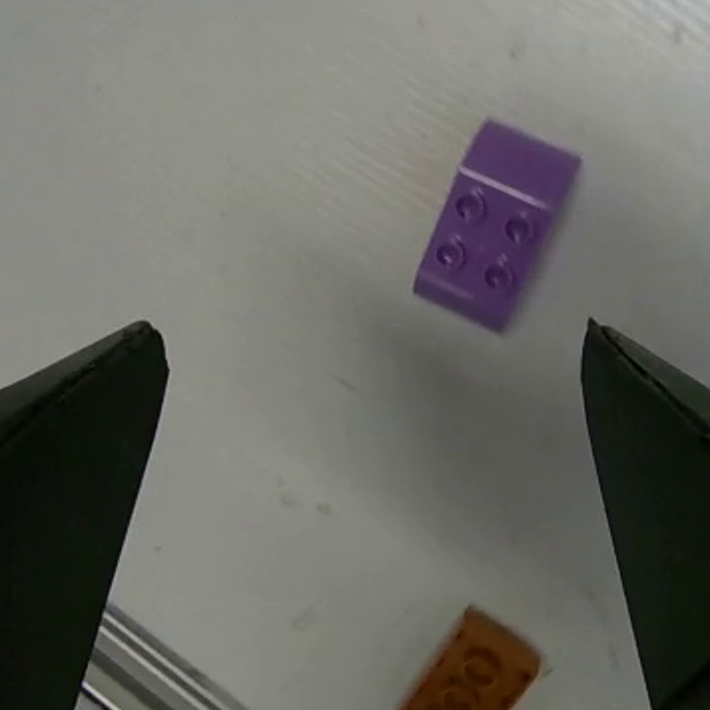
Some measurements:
What is the distance between the camera and the orange brick at column 481, row 671?

Estimated at 28.3 centimetres.

How long do you think the purple lego at column 513, row 182 is?

I make the purple lego at column 513, row 182 about 5.8 centimetres.

Does the purple lego at column 513, row 182 have a width larger than 4.5 centimetres? Answer yes or no.

no

What is the distance between the camera and the purple lego at column 513, row 182?

Somewhere near 23.1 centimetres.

